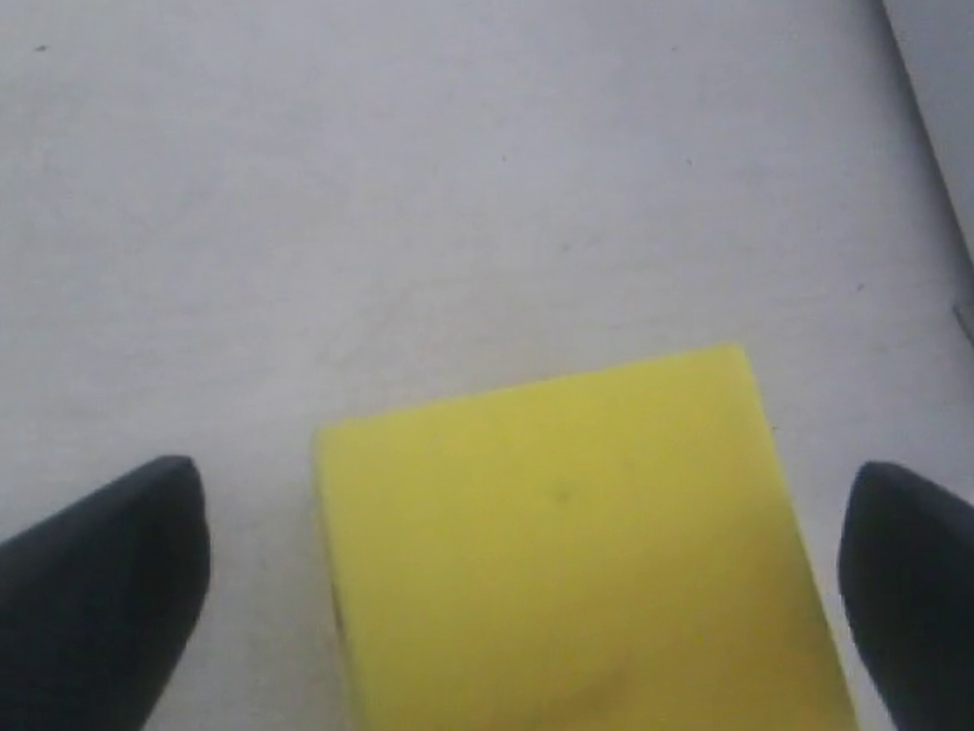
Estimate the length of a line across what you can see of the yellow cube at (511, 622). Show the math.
Real size ≈ 6.1 cm
Edges: (345, 655), (808, 564)
Apparent size = √((808 - 345)² + (655 - 564)²) = 472 px
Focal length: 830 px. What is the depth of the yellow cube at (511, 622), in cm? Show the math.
Depth = focal length · real size / apparent size = 830 · 6.1 / 472 = 10.7 cm
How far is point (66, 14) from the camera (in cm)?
17.5
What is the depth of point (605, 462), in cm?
10.9
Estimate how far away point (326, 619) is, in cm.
15.3
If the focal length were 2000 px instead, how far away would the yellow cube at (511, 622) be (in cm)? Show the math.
Depth = focal length · real size / apparent size = 2000 · 6.1 / 472 = 25.8 cm
